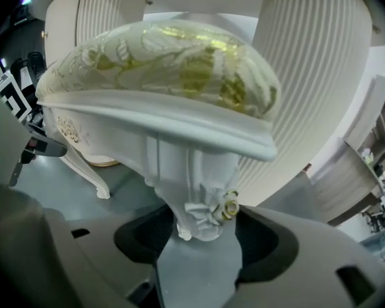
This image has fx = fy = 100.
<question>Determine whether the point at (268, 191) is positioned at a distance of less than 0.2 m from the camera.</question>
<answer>no</answer>
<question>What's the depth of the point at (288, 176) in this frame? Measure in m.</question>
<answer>0.221 m</answer>
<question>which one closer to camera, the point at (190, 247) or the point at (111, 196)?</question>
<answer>the point at (190, 247)</answer>
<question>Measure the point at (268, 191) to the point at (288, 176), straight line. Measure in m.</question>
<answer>0.085 m</answer>
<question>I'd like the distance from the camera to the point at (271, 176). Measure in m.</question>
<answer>0.230 m</answer>
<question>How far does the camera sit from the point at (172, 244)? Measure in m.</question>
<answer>0.259 m</answer>
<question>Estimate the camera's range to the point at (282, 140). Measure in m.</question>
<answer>0.168 m</answer>
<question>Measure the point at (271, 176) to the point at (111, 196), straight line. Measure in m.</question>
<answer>0.541 m</answer>
